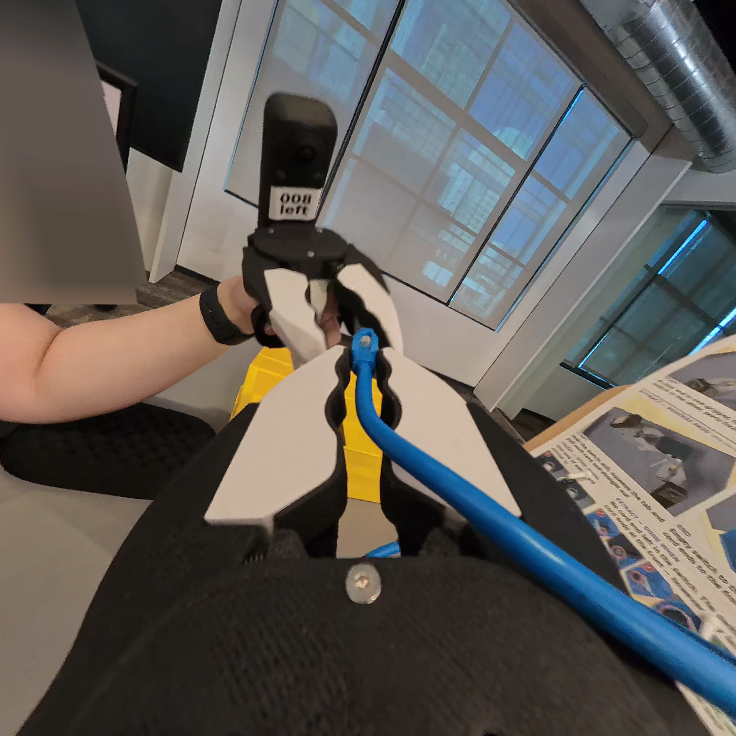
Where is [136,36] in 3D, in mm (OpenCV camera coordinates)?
(-708, -1011, 943)

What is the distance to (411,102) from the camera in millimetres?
2378

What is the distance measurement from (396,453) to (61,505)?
377 millimetres

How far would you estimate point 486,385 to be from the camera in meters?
3.651

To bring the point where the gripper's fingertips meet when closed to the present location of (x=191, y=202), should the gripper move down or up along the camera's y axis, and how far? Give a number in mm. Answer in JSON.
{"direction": "up", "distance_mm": 1263}

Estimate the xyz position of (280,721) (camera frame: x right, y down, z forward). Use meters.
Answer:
(-0.011, 0.043, 0.038)

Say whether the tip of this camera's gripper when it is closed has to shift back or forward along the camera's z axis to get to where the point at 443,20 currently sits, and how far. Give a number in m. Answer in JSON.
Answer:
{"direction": "forward", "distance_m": 2.034}

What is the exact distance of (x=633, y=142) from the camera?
2.720m

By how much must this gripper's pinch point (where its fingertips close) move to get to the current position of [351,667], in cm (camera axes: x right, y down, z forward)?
(-0.1, 4.7, -10.3)

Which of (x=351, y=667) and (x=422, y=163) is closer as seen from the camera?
(x=351, y=667)

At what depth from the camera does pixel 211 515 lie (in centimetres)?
6.4

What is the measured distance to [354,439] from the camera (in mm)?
581

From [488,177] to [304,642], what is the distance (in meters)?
3.374

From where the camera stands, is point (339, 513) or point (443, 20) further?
point (443, 20)

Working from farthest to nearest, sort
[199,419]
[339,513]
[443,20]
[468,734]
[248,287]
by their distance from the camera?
[443,20] > [199,419] > [248,287] > [339,513] > [468,734]

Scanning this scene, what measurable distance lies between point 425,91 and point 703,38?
1.634 m

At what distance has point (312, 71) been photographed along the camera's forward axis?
86.24 inches

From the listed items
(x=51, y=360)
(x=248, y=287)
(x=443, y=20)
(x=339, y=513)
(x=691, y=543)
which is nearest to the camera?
(x=339, y=513)

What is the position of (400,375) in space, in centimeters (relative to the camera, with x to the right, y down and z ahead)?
(1.1, 0.3, 10.8)

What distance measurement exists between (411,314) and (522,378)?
1.490 m

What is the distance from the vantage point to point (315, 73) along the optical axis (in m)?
2.196

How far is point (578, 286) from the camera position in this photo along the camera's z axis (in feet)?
9.851

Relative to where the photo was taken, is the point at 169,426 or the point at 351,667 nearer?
the point at 351,667

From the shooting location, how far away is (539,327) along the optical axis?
3.243 meters

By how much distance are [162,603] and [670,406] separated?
0.493 m

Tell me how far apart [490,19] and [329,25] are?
1.164 meters

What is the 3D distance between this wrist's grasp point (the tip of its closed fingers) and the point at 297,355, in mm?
56
